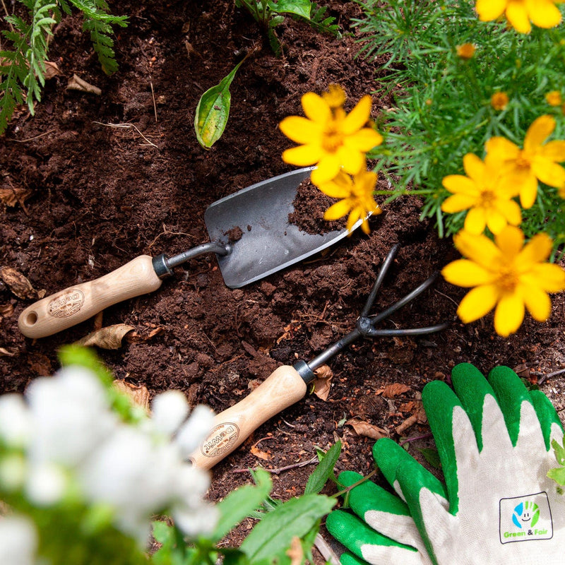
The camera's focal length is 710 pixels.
**wondering how long the green leaf seen at (214, 110) is
I need it in mm. No need to be exact.**
81

**Give the depth of the trowel wooden handle seen at (88, 299) relative to the camera. I need it in mm. No need to be exact.**
571

**Depth estimate for the trowel metal blade, please. I need it in mm. No need to be exact.**
604

**I need the length of the trowel wooden handle seen at (88, 299). I need it in mm. No need to be exact.**
117

**is the trowel metal blade over 160 mm wide
Reply YES or NO.**
NO.

